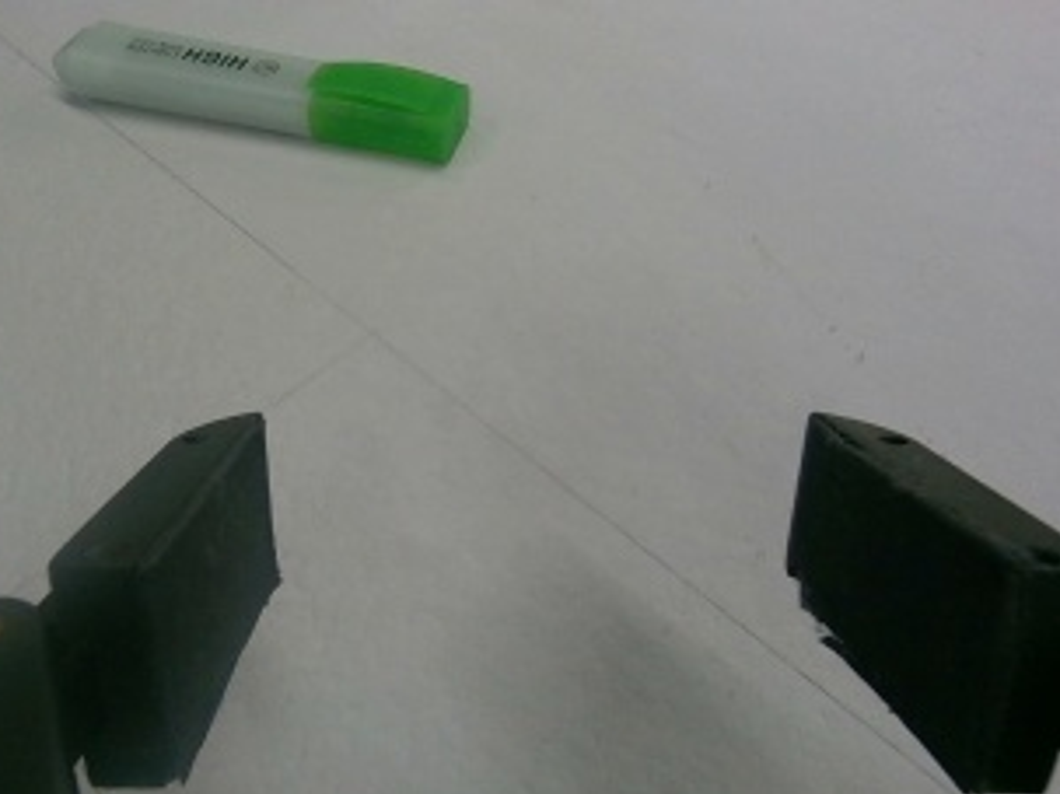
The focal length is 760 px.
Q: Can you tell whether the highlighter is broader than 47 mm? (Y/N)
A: N
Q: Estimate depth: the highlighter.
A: 206 mm
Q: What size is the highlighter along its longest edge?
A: 120 mm
